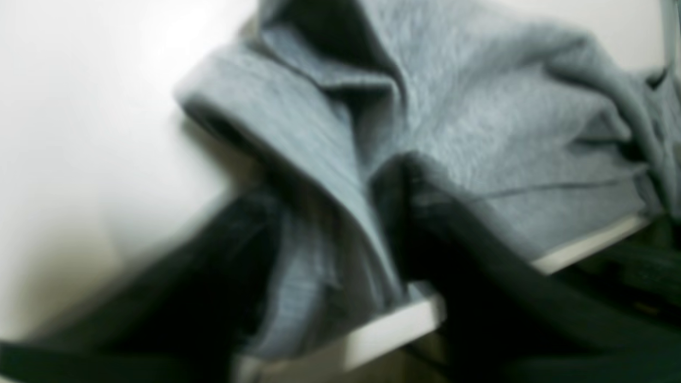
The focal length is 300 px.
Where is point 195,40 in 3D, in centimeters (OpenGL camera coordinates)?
(-4.4, 4.6, -9.2)

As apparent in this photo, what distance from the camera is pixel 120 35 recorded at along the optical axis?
0.275 feet

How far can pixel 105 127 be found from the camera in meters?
0.086

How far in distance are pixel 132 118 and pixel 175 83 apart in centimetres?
1.6

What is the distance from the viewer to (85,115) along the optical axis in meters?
0.083

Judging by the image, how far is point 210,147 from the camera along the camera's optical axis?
9.8 cm

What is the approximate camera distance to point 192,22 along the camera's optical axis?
3.59 inches

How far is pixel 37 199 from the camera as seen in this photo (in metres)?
0.081

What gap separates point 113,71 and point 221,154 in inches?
1.40

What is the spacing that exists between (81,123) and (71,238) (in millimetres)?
33

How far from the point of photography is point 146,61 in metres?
0.087

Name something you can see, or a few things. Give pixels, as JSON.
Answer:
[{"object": "t-shirt", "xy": [484, 115]}]

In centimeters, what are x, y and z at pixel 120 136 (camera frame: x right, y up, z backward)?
(-6.4, 1.6, -8.7)

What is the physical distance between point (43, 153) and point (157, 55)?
4.0 cm

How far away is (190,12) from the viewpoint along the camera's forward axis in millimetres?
91
